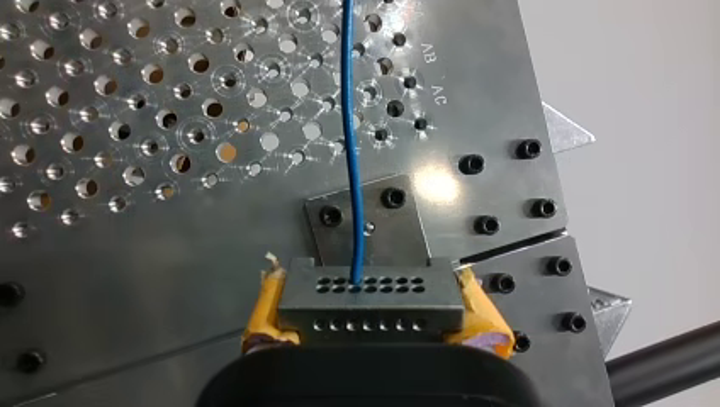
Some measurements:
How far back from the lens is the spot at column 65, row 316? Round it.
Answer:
Roughly 9 inches
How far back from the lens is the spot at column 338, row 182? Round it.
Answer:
Roughly 9 inches
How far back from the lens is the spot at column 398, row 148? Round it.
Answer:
Roughly 9 inches
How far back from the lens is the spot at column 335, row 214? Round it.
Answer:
Roughly 9 inches
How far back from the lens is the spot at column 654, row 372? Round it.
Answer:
Roughly 12 inches
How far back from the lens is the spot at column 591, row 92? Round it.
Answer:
Roughly 11 inches
